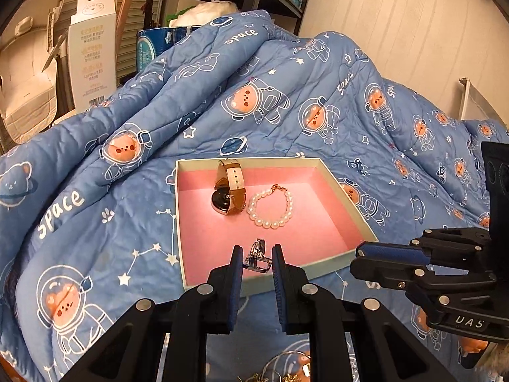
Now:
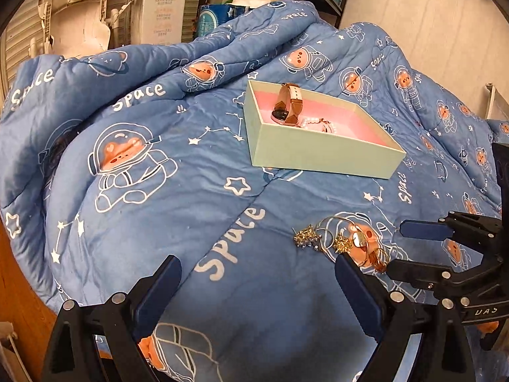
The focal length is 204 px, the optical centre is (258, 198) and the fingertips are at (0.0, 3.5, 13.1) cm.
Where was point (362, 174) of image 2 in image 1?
[323, 273]
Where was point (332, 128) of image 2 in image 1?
[288, 197]
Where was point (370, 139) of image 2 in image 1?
[333, 209]
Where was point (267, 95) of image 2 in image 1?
[203, 173]
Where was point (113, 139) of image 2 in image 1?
[50, 291]
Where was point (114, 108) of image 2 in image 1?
[39, 235]
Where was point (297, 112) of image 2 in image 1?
[240, 202]
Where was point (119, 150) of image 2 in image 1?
[59, 300]
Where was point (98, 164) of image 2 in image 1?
[48, 317]
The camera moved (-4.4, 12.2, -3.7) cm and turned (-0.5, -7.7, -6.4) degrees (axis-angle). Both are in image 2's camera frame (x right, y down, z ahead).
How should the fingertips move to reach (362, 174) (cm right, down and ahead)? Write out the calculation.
Match in image 1: (323, 273)
Lens distortion: too large to triangulate
Depth ≈ 23.1 cm
Right of the camera ≈ 13.0 cm
Down from the camera ≈ -3.0 cm
Offset = (right, down, depth) − fingertips = (13.0, -3.0, 23.1) − (0.0, 3.5, 13.1) = (13.0, -6.5, 10.0) cm
Between the fingers? no
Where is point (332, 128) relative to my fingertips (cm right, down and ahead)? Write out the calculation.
Match in image 1: (288, 197)
Lens distortion: too large to triangulate
Depth ≈ 30.5 cm
Right of the camera ≈ 12.2 cm
Down from the camera ≈ -11.5 cm
Offset = (right, down, depth) − fingertips = (12.2, -11.5, 30.5) − (0.0, 3.5, 13.1) = (12.2, -15.0, 17.4) cm
Between the fingers? no
